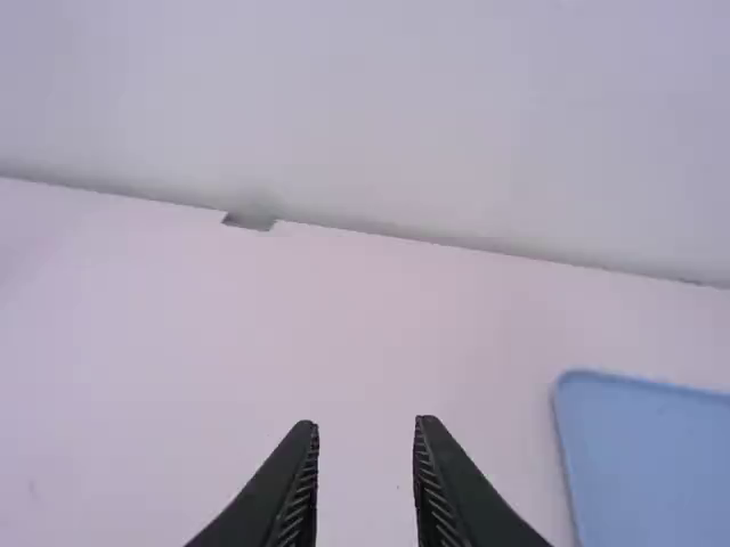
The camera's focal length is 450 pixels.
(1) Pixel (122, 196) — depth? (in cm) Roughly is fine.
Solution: 61 centimeters, roughly.
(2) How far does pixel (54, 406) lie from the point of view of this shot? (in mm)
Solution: Approximately 360 millimeters.
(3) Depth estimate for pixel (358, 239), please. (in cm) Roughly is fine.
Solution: Maybe 57 centimeters.
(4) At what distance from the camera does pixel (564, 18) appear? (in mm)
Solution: About 419 millimeters.
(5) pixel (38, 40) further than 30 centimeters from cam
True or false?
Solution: true
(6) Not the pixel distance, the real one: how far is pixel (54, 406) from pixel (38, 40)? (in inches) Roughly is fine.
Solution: 18 inches or so.
